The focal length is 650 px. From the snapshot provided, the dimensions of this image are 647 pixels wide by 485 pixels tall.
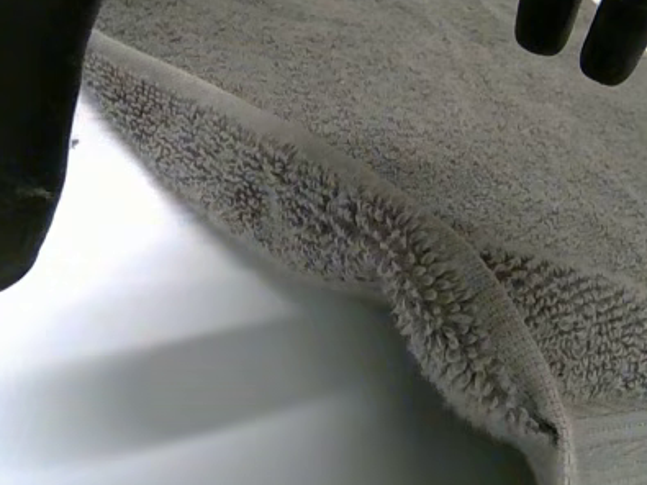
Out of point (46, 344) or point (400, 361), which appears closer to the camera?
point (46, 344)

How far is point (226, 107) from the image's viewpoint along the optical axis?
0.177 m

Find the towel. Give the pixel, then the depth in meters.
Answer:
(330, 77), 0.262 meters

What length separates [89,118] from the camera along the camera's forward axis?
0.195m

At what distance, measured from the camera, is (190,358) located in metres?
0.162

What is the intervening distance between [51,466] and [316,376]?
2.54 inches

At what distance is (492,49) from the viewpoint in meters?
0.339

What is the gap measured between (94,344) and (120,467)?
3.0 cm

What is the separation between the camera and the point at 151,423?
0.149 meters

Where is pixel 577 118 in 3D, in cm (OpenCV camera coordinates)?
(13.1, -6.4, 32.5)

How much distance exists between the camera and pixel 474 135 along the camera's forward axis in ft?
0.903

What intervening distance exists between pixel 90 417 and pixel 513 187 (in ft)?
0.604

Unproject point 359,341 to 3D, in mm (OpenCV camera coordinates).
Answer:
(10, 27, 180)

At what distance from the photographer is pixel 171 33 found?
0.795ft

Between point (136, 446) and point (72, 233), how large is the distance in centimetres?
5.9

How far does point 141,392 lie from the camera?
15.3cm

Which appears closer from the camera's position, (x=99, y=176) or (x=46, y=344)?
(x=46, y=344)

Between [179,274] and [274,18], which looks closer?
[179,274]
